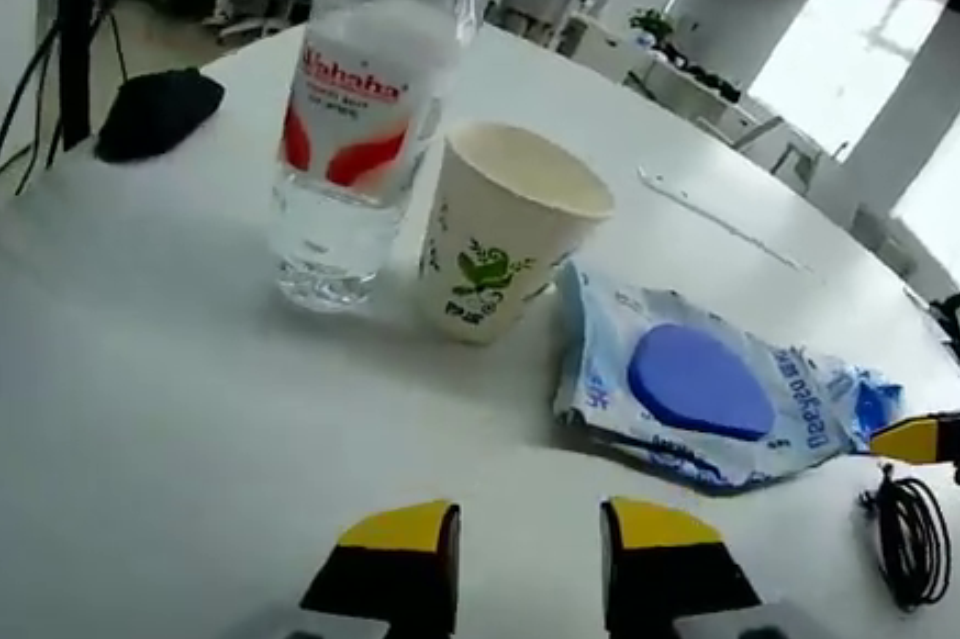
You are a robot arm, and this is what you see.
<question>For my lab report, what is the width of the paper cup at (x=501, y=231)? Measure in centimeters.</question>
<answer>6.1</answer>
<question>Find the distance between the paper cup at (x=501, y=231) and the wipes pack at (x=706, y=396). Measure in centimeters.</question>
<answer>15.4</answer>
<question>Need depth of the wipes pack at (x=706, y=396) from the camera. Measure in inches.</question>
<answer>9.5</answer>
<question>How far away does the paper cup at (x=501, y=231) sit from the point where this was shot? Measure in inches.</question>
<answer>6.5</answer>
